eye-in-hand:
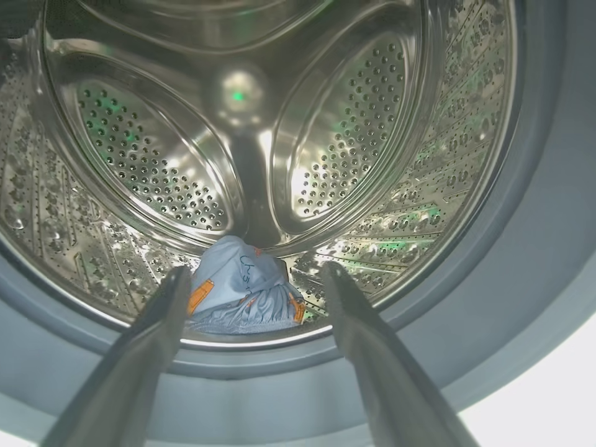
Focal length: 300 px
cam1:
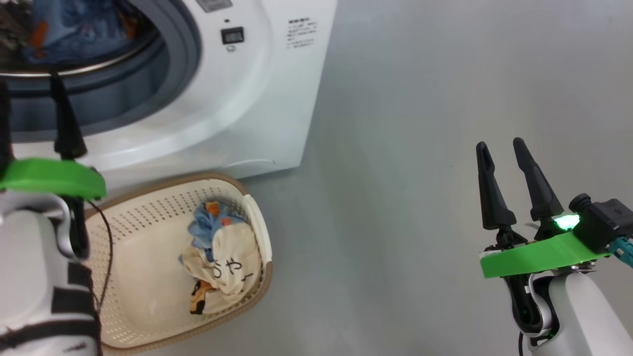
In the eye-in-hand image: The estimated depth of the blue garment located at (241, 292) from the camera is 30.1 cm.
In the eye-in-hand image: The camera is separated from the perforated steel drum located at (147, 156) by 41.5 cm.
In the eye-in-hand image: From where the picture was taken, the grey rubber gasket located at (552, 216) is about 13.8 cm away.
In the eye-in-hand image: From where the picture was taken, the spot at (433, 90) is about 41.5 cm away.
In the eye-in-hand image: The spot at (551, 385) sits 17.4 cm from the camera.
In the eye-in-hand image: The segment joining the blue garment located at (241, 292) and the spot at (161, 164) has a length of 24.2 cm.
